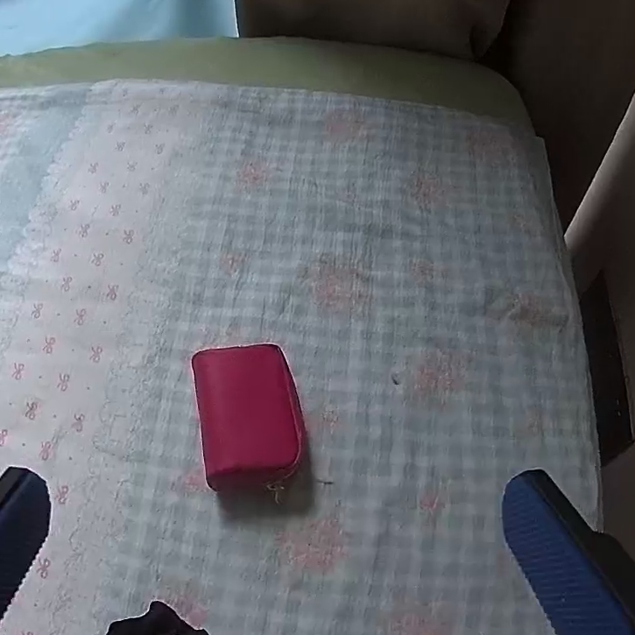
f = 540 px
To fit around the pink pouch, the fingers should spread 71 mm.
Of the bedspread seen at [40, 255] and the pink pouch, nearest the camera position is the pink pouch.
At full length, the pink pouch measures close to 100 mm.
